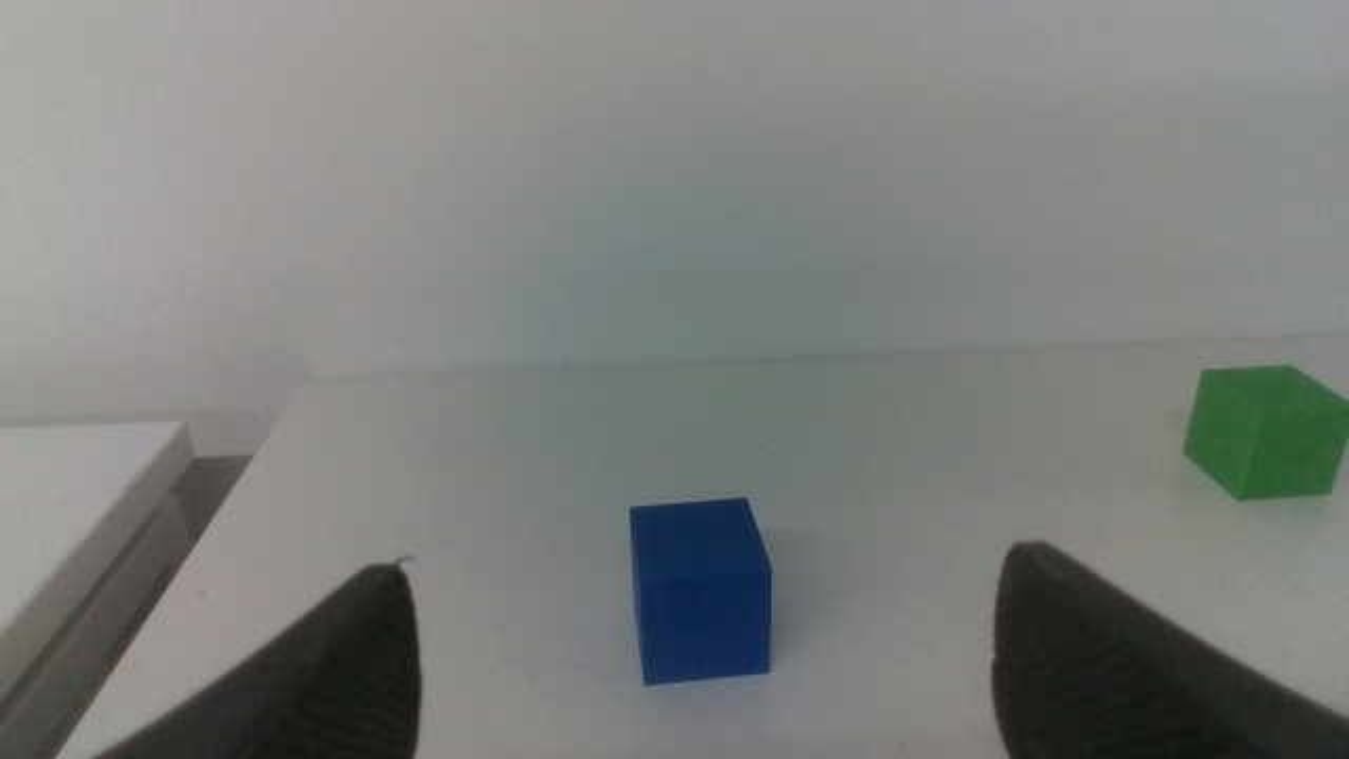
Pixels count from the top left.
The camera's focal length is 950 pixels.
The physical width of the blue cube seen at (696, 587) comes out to 5 centimeters.
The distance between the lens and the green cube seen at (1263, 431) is 46 centimeters.
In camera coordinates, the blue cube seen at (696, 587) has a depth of 35 centimeters.
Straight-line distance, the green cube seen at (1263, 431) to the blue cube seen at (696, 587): 30 centimeters.
